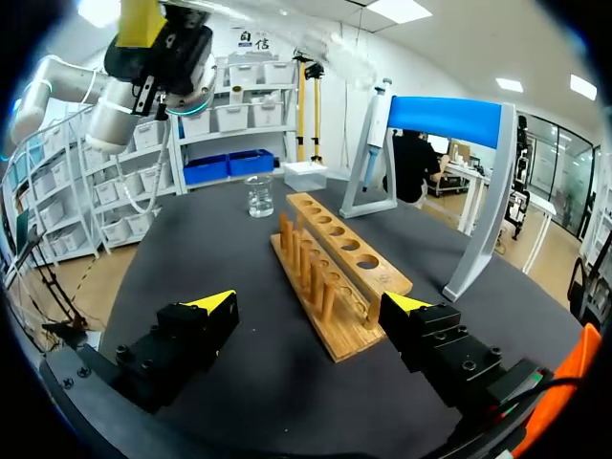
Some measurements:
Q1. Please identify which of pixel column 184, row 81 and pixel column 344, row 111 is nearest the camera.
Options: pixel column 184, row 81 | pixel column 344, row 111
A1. pixel column 184, row 81

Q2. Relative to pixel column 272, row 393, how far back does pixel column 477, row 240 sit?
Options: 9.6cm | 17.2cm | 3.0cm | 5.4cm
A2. 5.4cm

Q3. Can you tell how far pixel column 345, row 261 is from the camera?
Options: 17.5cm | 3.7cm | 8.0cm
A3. 17.5cm

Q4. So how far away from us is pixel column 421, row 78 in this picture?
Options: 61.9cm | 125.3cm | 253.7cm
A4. 253.7cm

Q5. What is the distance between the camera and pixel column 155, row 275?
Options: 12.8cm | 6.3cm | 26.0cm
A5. 26.0cm

